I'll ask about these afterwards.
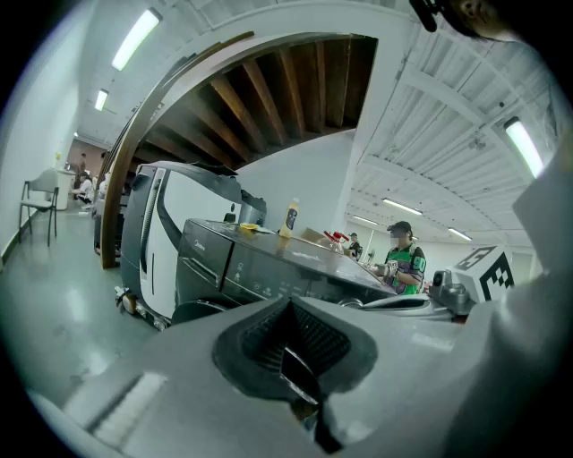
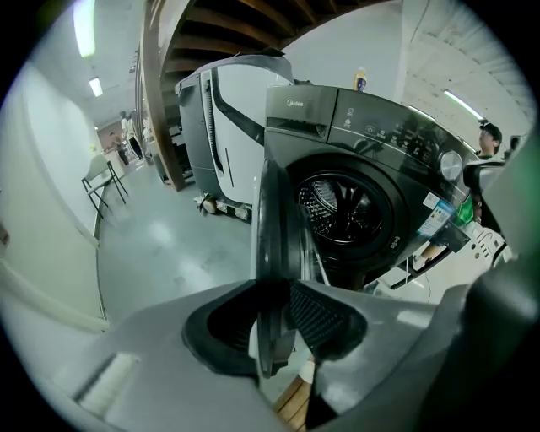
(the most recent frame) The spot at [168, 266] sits 69.9 centimeters from the camera.
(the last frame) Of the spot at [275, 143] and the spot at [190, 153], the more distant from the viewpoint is the spot at [190, 153].
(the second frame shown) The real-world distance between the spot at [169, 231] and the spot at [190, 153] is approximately 65.5 centimeters.
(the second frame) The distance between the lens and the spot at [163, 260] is 72.5 centimeters.
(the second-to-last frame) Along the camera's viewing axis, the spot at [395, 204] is 290.5 centimeters out.
